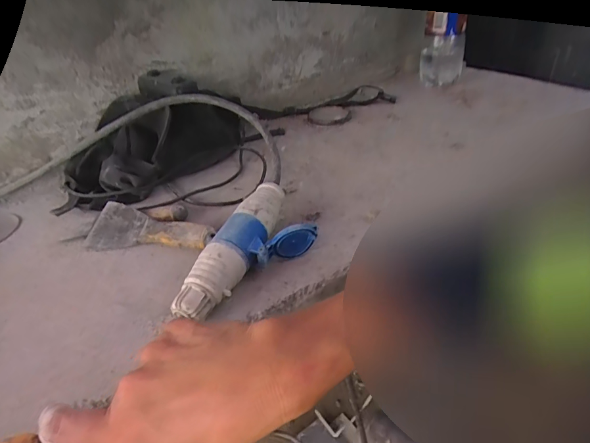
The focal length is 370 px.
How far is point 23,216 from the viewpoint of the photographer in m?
0.56

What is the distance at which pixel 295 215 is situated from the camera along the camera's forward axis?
0.49m

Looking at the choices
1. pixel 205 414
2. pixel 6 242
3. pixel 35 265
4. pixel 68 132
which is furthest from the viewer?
pixel 68 132

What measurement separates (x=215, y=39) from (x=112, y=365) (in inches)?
22.52

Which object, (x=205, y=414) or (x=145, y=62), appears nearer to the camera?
(x=205, y=414)

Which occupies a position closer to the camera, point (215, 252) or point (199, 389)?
point (199, 389)

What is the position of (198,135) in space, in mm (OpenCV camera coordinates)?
(-162, -144, 621)

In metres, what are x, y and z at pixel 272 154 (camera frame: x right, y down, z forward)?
(-0.031, -0.093, 0.512)

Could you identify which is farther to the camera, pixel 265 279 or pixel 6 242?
pixel 6 242

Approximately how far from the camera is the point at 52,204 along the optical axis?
0.58 m

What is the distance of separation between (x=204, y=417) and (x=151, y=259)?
0.26 m

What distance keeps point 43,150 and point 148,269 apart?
1.181 ft

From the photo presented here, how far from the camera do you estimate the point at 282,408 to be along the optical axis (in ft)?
0.73

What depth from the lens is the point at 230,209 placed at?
1.693 feet

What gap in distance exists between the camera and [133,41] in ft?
1.99

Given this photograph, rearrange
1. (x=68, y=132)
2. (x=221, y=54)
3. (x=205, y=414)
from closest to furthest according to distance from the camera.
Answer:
(x=205, y=414), (x=68, y=132), (x=221, y=54)

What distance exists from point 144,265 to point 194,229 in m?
0.07

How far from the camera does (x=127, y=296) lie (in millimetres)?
395

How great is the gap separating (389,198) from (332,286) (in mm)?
184

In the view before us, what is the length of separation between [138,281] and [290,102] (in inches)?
21.99

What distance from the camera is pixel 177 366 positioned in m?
0.23

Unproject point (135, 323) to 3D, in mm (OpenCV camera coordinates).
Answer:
(-156, 99, 361)

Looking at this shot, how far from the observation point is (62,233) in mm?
504
